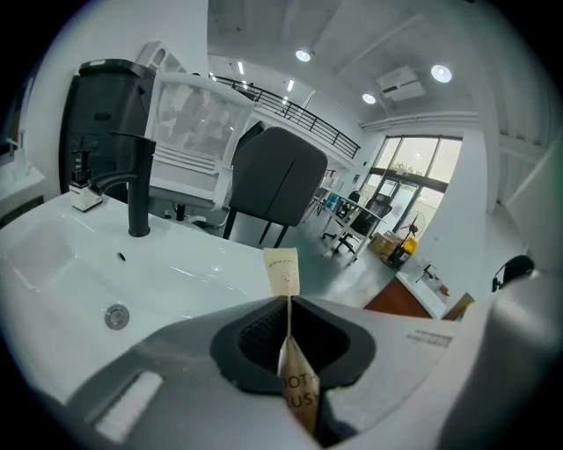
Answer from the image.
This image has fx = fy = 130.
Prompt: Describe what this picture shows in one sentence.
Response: A gripper holds a small printed paper packet beside a sink, with chairs, desks and tall windows in a bright, high-ceilinged room behind.

Prompt: In this picture, how far from the camera is the surface at [272, 156]?
Response: ~0.46 m

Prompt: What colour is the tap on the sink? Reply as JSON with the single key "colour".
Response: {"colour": "black"}

Prompt: Give me the depth of the surface at [391, 245].
Response: ~2.56 m

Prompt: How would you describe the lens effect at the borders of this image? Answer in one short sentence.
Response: The view has a wide fisheye distortion with dark, rounded corners.

Prompt: Can you tell if the surface at [357, 146] is closer to the camera than the dark chair seen at [277, 176]? (yes/no)
Response: no

